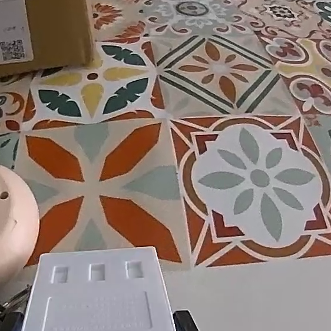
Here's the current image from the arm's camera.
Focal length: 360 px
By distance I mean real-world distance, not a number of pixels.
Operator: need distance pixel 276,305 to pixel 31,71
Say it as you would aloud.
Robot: twenty-three centimetres
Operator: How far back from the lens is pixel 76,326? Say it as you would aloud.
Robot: ten centimetres
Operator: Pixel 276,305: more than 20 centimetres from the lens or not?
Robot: no
